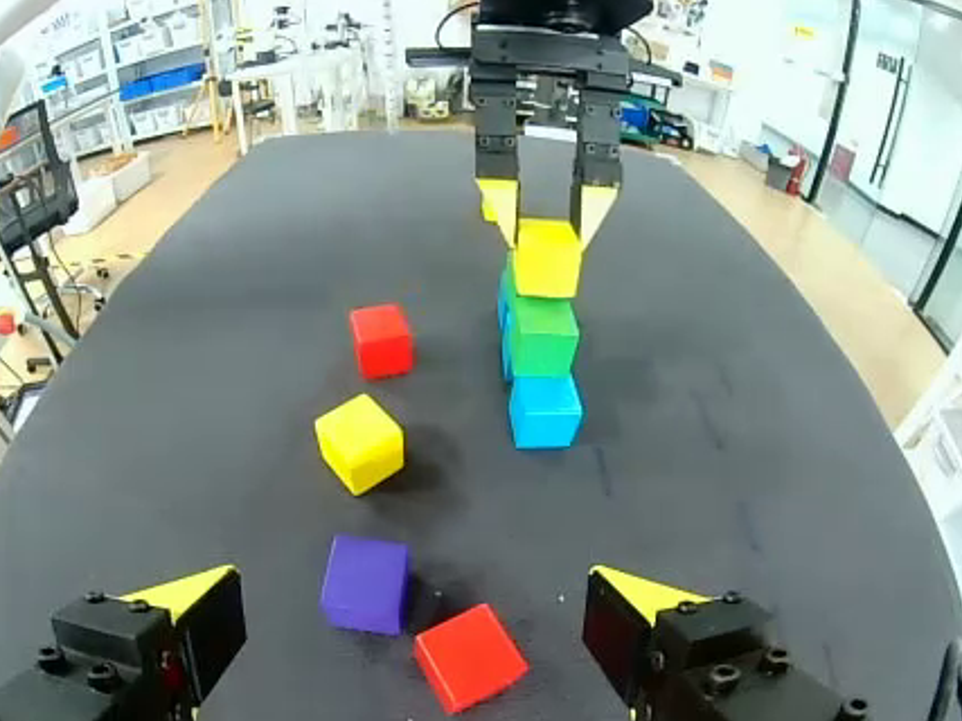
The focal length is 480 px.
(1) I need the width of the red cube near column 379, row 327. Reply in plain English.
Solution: Approximately 33 mm.
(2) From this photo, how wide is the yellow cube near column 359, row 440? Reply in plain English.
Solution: I'd say 37 mm.
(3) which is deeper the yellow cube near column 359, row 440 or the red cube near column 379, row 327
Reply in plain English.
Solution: The red cube, I'd say.
